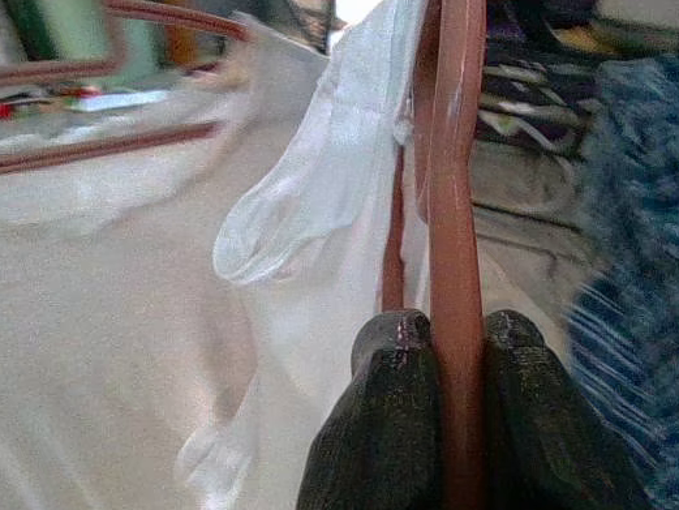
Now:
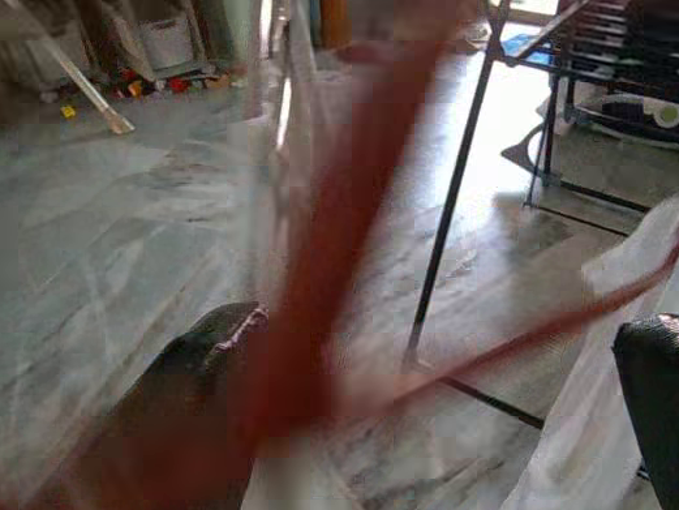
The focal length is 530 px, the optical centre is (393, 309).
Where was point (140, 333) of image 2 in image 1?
out of view
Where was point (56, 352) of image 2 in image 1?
out of view
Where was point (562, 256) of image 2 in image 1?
hidden
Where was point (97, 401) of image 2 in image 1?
out of view
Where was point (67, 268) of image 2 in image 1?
out of view
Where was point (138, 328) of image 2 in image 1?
out of view
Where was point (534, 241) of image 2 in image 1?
hidden
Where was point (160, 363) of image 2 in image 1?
on the gripper
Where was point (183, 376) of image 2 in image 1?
on the gripper
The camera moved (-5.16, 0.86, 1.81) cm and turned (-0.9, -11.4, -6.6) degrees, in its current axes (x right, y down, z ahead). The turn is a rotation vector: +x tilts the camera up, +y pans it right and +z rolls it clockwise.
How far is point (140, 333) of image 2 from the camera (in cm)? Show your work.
Same point in image 1: out of view, so can't triangulate
Estimated depth ≈ 103.9 cm
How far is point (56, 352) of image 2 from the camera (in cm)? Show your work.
Same point in image 1: out of view, so can't triangulate
Estimated depth ≈ 100.3 cm
